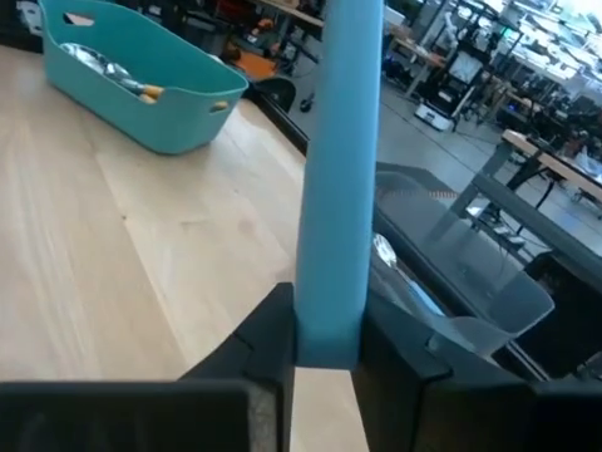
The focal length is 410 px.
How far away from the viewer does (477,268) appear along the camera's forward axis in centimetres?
42.1

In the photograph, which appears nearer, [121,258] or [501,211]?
[121,258]

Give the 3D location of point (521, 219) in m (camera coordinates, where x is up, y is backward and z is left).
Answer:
(0.041, -2.485, -1.307)

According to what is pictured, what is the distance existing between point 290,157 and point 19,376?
0.43 metres

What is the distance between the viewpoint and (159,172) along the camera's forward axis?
1.266 ft

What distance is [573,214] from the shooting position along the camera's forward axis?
3034mm

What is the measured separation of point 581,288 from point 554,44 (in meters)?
3.34

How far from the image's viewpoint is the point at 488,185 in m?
2.64

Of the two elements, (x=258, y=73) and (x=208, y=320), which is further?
(x=258, y=73)

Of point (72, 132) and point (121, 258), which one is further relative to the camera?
point (72, 132)

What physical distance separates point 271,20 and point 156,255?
3305 mm

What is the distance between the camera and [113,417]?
0.113 ft

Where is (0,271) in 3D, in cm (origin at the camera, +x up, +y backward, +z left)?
(-2.7, -22.8, 17.7)

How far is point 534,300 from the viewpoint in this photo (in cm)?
36.5

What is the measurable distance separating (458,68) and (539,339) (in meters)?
3.76

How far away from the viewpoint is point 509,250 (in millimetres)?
2697

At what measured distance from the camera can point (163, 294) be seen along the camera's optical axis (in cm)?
27.4

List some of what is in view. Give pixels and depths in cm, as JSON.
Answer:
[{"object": "blue handle", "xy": [337, 151], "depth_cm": 8.6}]
